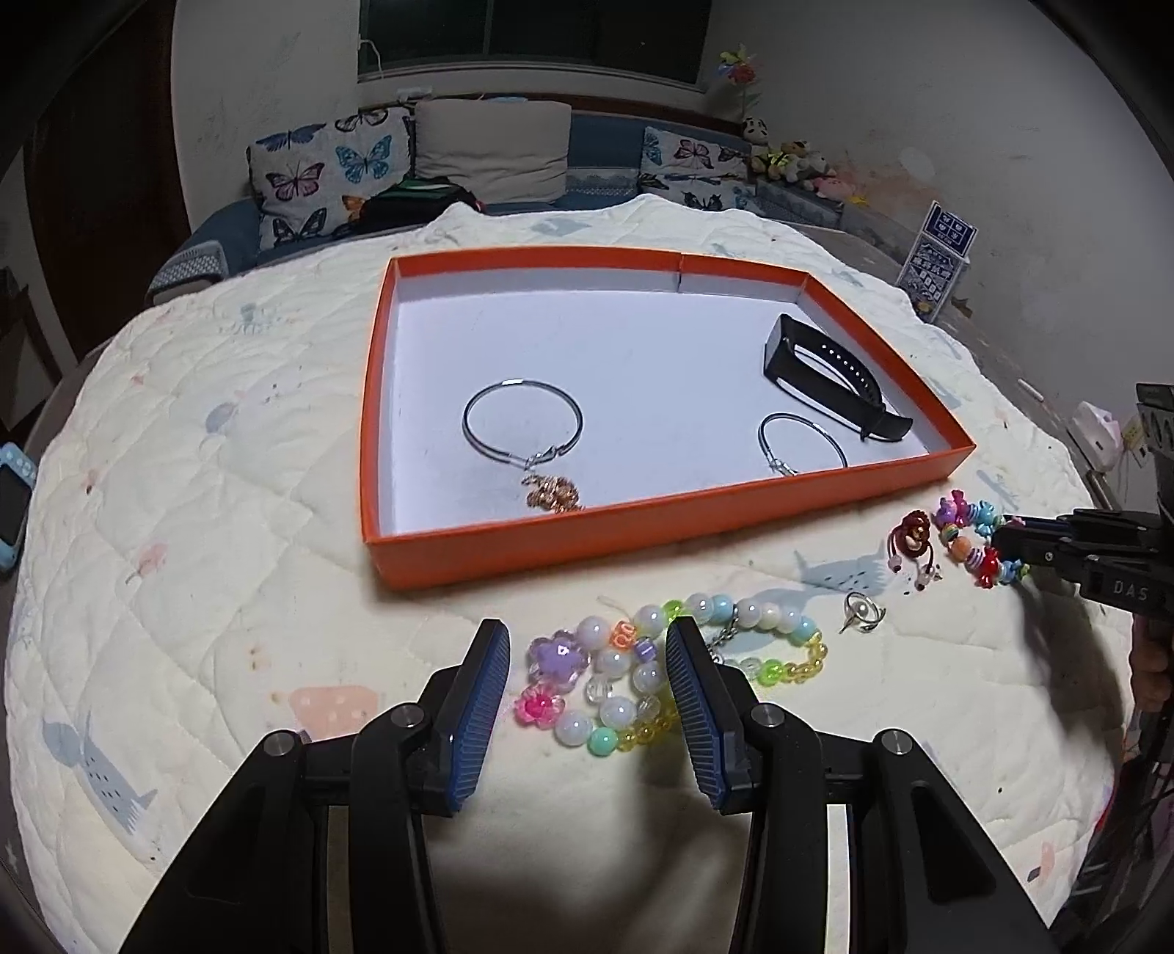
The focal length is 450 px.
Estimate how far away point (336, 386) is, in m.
0.184
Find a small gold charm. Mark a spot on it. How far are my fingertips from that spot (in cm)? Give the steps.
Where the fingertips would meet: at (588, 628), depth ≈ 13.1 cm
Small gold charm: at (556, 494), depth ≈ 16.0 cm
Forward = object depth - fingertip depth = 16.0 - 13.1 = 2.9 cm
Right of the fingertips ≈ -1.1 cm
Down from the fingertips ≈ -4.0 cm
Distance = sqrt(forward^2 + right^2 + down^2) = sqrt(2.9^2 + (-1.1)^2 + (-4.0)^2) = 5.1 cm
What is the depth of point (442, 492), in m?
0.155
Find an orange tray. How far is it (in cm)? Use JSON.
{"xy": [422, 558], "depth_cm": 11.7}
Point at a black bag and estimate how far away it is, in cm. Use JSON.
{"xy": [413, 200], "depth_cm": 105.5}
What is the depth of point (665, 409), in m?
0.198
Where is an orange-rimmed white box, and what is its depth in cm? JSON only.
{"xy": [654, 343], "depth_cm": 23.1}
